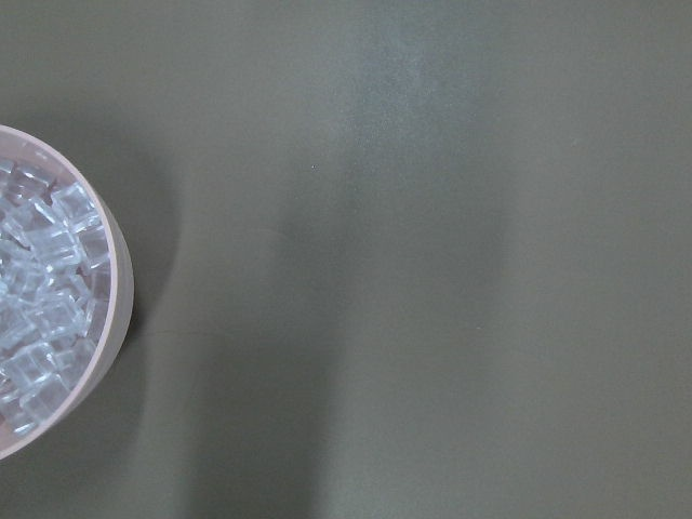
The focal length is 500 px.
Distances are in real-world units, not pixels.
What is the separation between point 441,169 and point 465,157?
21 millimetres

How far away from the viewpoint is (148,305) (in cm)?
37.5

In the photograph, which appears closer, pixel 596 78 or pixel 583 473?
pixel 583 473

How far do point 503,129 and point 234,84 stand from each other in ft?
0.71

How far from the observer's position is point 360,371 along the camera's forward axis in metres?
0.37

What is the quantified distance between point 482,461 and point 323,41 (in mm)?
343

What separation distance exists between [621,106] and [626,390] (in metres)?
0.22

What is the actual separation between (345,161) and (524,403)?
224mm

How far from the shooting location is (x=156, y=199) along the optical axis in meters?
0.39

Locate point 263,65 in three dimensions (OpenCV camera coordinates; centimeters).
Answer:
(-6.7, -15.4, 40.1)

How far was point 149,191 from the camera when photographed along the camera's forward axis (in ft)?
1.27

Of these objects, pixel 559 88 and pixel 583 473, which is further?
pixel 559 88

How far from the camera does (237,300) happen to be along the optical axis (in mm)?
374

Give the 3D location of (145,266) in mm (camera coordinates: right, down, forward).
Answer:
(-153, 7, 379)

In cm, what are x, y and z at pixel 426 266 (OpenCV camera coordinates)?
(6.0, 0.6, 37.6)

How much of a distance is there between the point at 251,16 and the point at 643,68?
317 mm

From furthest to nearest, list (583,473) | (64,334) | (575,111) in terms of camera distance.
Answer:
(575,111) → (583,473) → (64,334)

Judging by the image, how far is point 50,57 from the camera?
0.40 metres

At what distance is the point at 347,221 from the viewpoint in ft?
1.25

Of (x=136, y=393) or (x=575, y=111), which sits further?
(x=575, y=111)

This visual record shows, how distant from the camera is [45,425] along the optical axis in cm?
26.9

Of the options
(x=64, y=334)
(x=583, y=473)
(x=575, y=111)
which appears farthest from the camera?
(x=575, y=111)

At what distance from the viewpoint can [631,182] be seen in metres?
0.38
